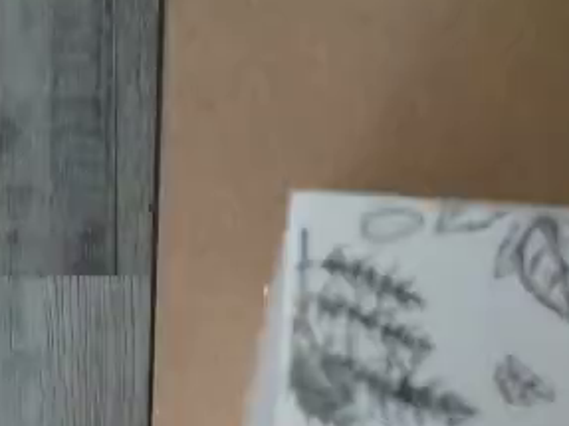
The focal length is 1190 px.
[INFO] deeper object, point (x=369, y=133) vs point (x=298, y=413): point (x=369, y=133)
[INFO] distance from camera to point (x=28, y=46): 37cm
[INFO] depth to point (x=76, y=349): 36cm
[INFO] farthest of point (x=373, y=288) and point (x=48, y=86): point (x=48, y=86)
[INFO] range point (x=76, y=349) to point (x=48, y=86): 8cm
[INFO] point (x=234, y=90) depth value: 29cm
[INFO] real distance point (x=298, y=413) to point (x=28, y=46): 28cm
